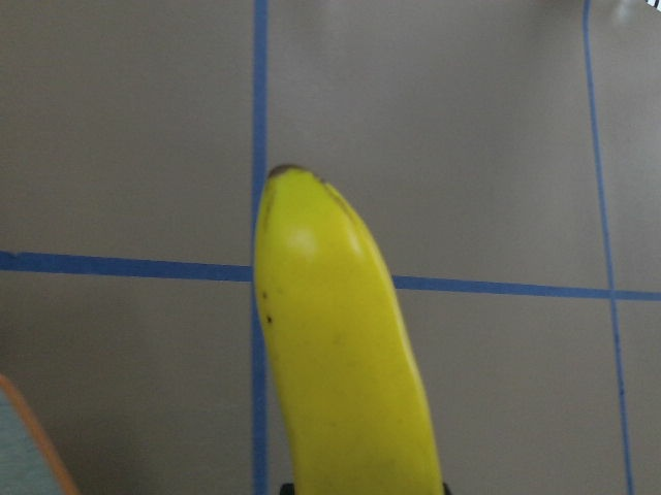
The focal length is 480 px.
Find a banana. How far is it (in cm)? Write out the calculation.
Position in the image: (352, 399)
Edge pixels: (267, 349), (403, 321)
Size in pixels = sqrt((403 - 267)^2 + (349 - 321)^2) = 139 px
True size ≈ 3.7 cm
Depth = focal length * true size / size in pixels = 480 * 3.7 / 139 = 12.8 cm
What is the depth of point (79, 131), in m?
0.271
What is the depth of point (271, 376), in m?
0.304
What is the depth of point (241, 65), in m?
0.324
